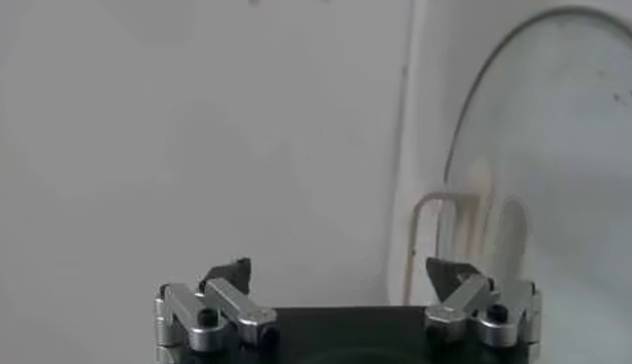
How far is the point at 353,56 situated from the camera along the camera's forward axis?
0.62m

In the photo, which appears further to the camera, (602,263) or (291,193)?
(291,193)

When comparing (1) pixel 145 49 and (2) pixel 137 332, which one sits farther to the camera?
(2) pixel 137 332

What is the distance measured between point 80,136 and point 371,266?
47.9cm

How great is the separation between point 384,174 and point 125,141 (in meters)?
0.39

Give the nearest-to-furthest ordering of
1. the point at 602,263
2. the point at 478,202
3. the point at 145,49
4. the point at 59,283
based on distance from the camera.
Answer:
the point at 602,263 < the point at 478,202 < the point at 145,49 < the point at 59,283

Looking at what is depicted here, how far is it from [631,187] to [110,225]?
662 millimetres

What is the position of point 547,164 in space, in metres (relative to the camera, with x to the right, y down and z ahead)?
(0.128, -0.010, 0.239)

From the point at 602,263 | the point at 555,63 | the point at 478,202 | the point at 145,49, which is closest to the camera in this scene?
the point at 602,263

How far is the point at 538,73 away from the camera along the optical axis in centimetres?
25.1

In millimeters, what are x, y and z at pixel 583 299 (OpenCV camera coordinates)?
(126, 55, 206)

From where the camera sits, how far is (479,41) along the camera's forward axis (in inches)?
13.81

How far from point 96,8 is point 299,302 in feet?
1.74

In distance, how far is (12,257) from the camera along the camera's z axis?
679 mm

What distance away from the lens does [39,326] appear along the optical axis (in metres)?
0.69

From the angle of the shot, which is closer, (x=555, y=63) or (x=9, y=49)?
(x=555, y=63)

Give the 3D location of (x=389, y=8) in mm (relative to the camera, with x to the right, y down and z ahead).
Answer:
(106, -248, 613)

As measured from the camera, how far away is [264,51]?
624 millimetres

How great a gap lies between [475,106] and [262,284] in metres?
0.46

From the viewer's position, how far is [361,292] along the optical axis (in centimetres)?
67.3

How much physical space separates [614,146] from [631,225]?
1.39 inches

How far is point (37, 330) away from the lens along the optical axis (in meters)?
0.69

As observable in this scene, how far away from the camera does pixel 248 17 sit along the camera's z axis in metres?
0.62
